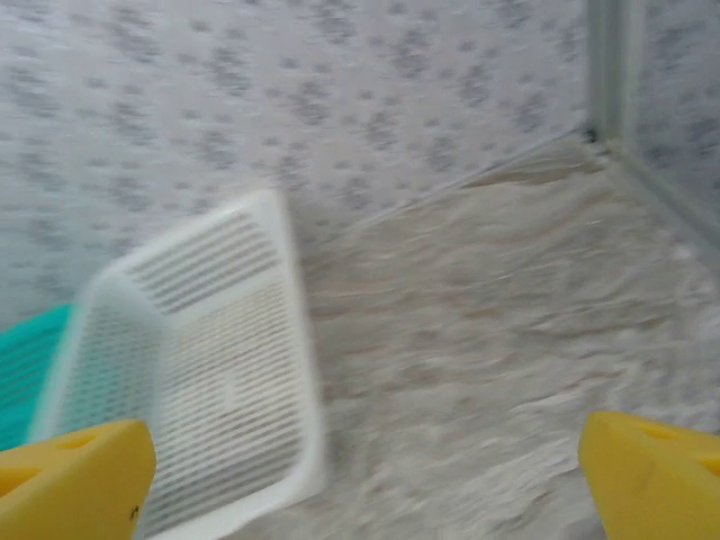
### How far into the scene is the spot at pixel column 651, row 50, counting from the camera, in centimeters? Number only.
42.8

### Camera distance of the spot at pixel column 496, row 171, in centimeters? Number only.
53.9

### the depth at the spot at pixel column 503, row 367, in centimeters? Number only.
37.6

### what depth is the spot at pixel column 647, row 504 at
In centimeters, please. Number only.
7.4

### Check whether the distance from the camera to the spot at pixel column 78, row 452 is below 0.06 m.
nope

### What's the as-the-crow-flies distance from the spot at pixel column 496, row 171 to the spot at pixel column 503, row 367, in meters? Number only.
0.265

